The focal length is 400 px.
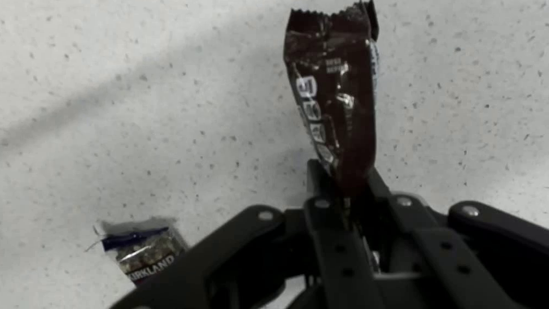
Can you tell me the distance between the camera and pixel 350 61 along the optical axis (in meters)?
0.121

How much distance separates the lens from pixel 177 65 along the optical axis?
0.188m

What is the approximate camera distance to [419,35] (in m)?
0.177

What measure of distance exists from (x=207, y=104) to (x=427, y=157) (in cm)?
11.3

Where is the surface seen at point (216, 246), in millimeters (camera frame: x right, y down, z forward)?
(-15, 25, 107)

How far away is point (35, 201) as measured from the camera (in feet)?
0.732

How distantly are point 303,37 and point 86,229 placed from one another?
17.8cm

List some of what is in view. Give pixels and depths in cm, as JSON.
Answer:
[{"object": "counter", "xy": [488, 104], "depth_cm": 18.9}, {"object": "brown-wrapped bar", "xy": [339, 93], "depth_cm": 12.5}]

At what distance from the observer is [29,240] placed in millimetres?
234

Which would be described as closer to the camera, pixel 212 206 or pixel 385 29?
pixel 385 29

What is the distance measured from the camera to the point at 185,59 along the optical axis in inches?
7.35

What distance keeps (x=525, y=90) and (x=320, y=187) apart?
4.51 inches

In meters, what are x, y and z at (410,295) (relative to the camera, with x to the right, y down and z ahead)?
(0.031, 0.032, 0.093)

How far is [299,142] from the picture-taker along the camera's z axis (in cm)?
20.2

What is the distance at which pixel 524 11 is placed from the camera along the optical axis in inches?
6.73

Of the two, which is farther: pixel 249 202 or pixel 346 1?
pixel 249 202

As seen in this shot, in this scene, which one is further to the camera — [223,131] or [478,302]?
[223,131]

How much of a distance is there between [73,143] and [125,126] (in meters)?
0.031
